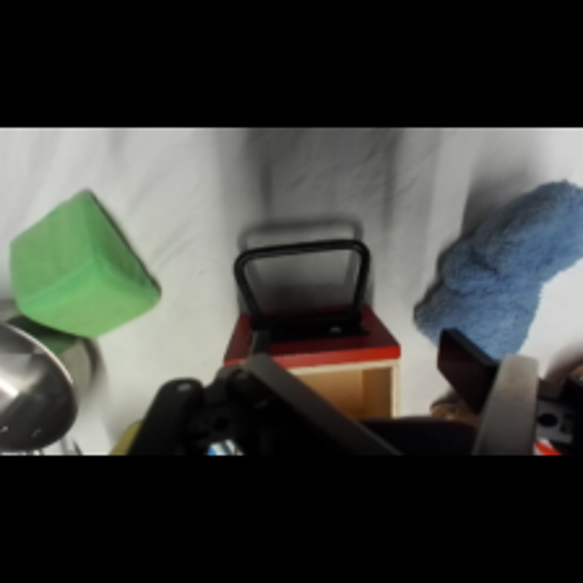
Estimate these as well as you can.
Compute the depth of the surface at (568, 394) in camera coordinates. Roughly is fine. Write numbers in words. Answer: one hundred millimetres
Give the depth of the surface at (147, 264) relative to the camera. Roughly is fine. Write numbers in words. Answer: two hundred sixty-eight millimetres
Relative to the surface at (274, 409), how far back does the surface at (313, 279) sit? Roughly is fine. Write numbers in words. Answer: one hundred eighty-eight millimetres
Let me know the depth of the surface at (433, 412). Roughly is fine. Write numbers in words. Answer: three hundred forty millimetres
